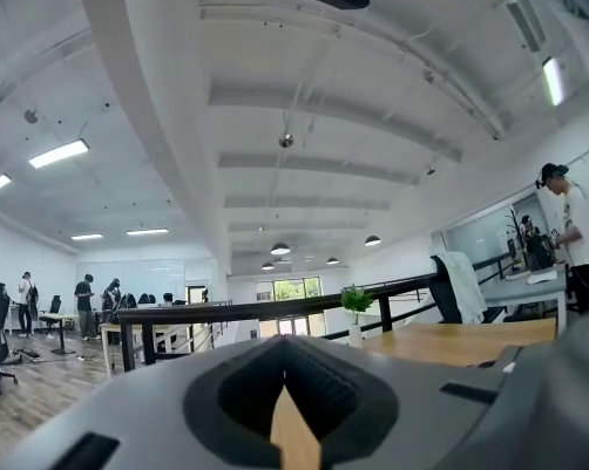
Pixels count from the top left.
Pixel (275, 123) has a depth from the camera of 2.75 m.
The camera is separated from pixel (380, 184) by 4.92 m.
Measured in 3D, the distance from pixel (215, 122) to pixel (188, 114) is 1.25 m.
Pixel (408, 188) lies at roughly 5.34 m from the camera.
